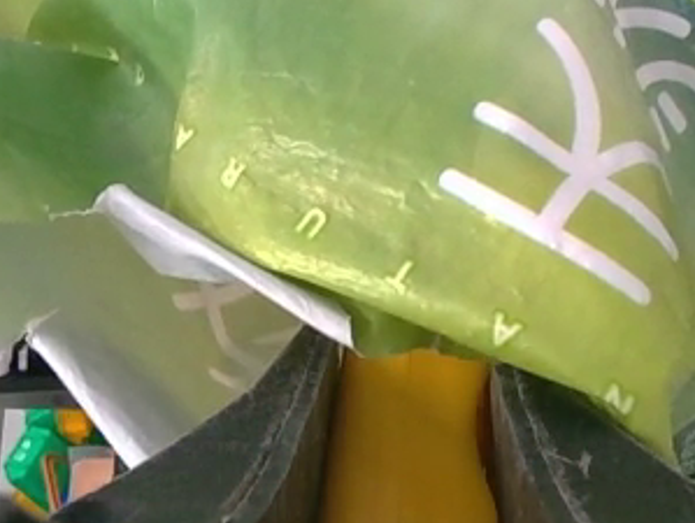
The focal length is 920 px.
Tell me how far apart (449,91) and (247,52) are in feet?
0.10

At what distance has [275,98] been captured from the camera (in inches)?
4.80

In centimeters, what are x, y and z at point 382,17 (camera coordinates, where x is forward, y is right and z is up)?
(12.2, 0.5, 3.3)

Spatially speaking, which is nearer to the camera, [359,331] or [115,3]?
[359,331]

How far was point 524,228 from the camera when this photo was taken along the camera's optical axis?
0.356 ft

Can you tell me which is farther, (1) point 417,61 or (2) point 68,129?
(2) point 68,129

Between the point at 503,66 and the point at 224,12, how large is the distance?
41mm

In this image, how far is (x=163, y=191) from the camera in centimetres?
13.3

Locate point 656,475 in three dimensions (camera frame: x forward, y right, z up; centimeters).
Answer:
(8.4, 2.9, -2.0)

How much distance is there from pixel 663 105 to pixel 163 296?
0.259 feet

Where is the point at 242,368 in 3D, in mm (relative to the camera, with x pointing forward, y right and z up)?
(145, -16, -17)

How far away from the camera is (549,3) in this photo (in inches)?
4.70

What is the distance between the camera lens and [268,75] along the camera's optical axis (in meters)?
0.12

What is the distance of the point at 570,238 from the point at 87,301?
74 millimetres

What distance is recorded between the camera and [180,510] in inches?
3.05

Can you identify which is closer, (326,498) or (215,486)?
(215,486)

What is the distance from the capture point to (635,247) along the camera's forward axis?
0.11 m

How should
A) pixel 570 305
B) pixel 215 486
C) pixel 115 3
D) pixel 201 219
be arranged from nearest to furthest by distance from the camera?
pixel 215 486
pixel 570 305
pixel 201 219
pixel 115 3

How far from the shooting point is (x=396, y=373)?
0.12 meters

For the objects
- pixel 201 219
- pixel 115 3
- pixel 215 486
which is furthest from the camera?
pixel 115 3

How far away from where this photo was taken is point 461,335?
0.11 metres

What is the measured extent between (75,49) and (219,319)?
5.2 centimetres
